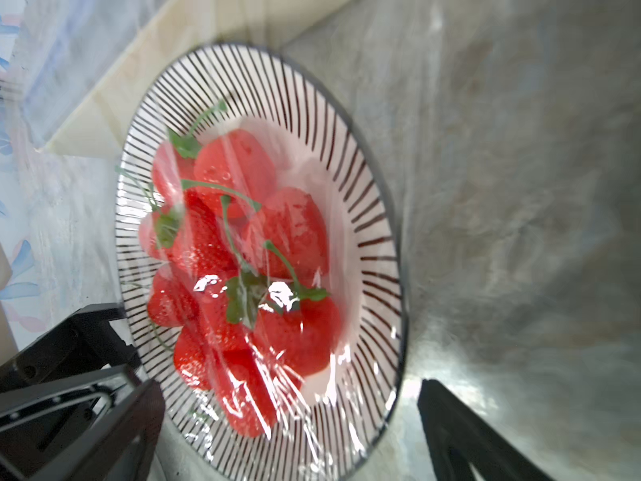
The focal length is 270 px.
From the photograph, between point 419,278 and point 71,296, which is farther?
point 71,296

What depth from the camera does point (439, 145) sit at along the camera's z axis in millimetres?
114

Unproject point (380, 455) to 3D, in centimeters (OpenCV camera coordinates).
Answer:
(2.9, 10.1, 13.9)

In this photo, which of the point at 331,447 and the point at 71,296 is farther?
the point at 71,296

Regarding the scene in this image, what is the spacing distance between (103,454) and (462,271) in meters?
0.128

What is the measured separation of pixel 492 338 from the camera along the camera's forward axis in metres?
0.109

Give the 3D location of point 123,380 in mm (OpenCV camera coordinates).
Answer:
(-100, 66, 128)

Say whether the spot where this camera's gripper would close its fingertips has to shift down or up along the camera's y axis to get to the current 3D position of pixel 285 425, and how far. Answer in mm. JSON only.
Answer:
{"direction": "down", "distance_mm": 56}

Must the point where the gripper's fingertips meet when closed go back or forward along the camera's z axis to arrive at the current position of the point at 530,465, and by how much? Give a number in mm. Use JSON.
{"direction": "back", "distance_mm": 32}

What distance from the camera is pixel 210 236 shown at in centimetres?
13.3

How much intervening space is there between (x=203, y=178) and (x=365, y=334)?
109 mm

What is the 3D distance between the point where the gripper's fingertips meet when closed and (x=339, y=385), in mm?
58

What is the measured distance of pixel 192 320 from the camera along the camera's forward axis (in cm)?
15.0

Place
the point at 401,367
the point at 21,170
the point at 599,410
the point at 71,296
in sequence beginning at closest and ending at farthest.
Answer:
1. the point at 599,410
2. the point at 401,367
3. the point at 71,296
4. the point at 21,170

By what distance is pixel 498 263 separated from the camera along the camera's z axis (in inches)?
4.21

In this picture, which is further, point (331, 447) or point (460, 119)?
point (331, 447)

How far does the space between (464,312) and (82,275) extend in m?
0.432

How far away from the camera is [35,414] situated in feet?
0.372

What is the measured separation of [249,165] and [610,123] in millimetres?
130

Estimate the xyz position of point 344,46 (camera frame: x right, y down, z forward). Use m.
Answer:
(0.011, -0.084, 0.127)

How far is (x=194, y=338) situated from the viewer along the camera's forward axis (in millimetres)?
148

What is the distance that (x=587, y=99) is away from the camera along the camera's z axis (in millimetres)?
93

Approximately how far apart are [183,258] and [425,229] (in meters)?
0.119

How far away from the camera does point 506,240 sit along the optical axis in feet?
0.345

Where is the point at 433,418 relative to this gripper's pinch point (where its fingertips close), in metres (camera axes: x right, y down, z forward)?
(0.043, 0.002, -0.006)

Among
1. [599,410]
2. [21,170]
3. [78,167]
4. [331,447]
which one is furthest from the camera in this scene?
[21,170]
